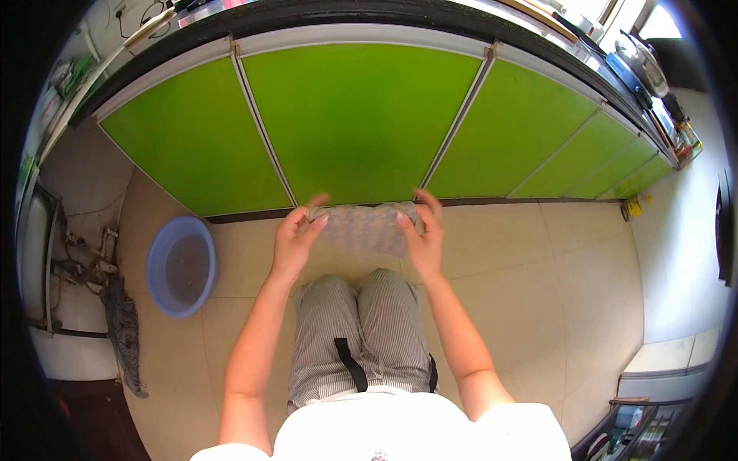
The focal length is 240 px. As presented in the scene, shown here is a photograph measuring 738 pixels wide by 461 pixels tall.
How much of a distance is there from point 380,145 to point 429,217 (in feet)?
1.435

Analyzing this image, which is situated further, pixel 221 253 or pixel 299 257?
pixel 221 253

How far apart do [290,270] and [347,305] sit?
0.347 m

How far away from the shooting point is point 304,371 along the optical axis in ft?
1.528

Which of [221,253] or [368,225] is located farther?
[221,253]

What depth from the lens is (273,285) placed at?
1.041 feet

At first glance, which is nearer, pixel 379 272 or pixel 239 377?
pixel 239 377

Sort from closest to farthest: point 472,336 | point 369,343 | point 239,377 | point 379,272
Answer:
point 239,377 → point 472,336 → point 369,343 → point 379,272

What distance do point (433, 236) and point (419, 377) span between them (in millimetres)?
370

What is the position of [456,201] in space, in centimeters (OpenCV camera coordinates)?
(26.7, -8.8, 74.9)

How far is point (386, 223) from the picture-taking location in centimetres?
38.0

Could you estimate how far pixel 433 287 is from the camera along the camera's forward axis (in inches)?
14.48

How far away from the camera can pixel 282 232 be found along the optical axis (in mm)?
336

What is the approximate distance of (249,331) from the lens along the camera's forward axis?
0.293 meters

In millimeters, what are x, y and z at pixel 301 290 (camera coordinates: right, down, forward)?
(-232, 198, 700)

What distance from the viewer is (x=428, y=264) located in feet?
1.197

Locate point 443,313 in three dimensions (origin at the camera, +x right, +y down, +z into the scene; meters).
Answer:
(0.113, 0.142, 0.364)

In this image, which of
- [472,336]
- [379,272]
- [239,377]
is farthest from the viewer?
[379,272]

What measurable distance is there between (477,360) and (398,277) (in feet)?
1.286

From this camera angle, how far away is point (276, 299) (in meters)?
0.315

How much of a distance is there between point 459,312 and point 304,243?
0.899ft

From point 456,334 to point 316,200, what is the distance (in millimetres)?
327

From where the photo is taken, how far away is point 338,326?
575 millimetres
